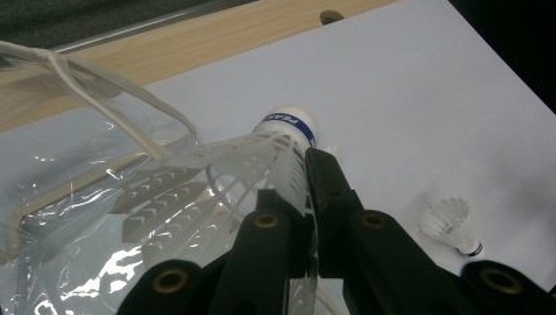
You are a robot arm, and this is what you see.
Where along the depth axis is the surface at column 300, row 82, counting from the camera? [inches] 17.2 inches
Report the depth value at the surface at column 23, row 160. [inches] 12.6 inches
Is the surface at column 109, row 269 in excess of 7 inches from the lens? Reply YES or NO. YES
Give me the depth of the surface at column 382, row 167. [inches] 16.3 inches
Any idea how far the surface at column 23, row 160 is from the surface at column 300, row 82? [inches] 13.9 inches
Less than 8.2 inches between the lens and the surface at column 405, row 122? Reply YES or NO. NO
